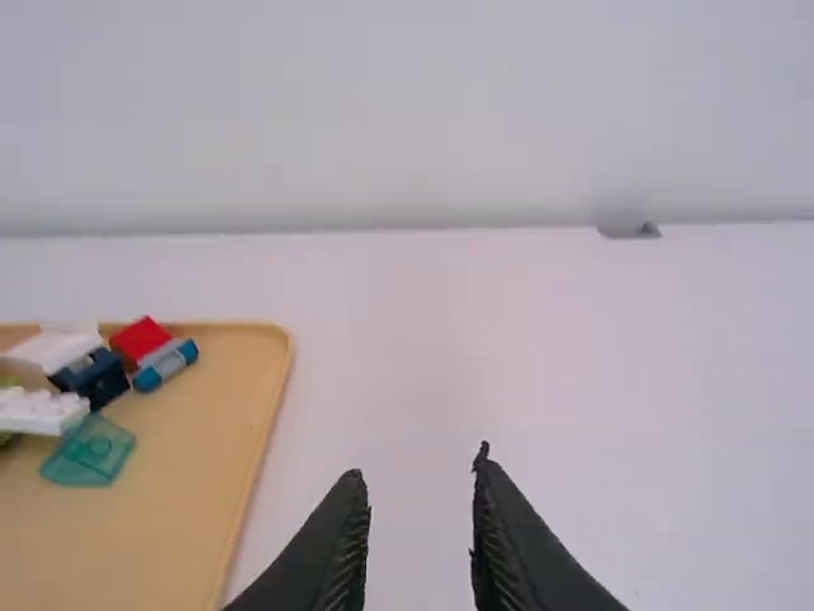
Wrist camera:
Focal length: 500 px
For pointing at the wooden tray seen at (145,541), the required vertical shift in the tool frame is down.
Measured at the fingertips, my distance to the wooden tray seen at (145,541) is 23.8 cm.
